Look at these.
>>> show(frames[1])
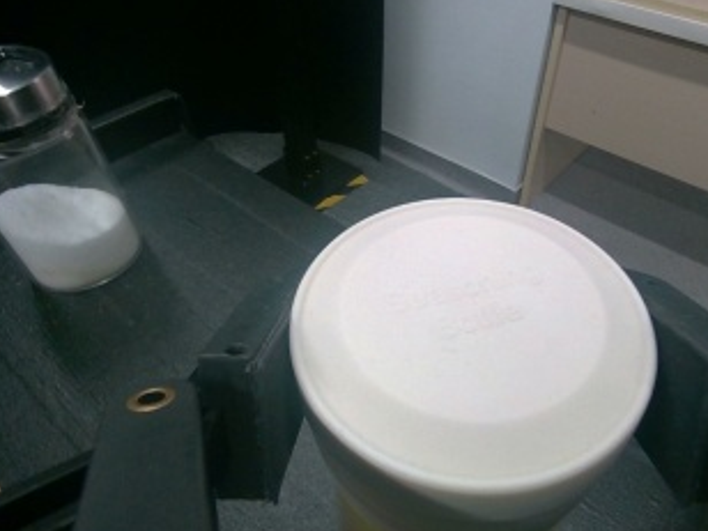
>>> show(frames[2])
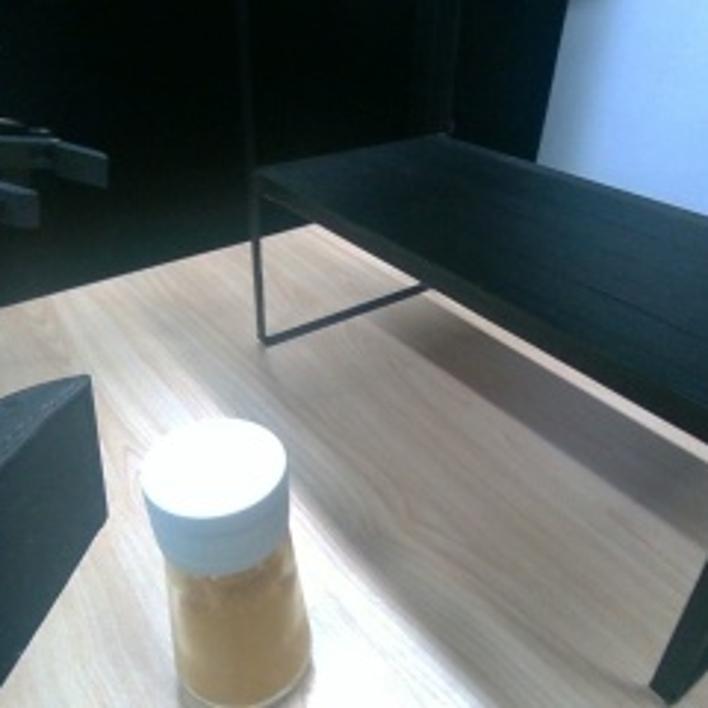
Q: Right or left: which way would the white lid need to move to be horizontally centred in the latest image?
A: Right.
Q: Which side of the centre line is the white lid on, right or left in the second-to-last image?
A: Right.
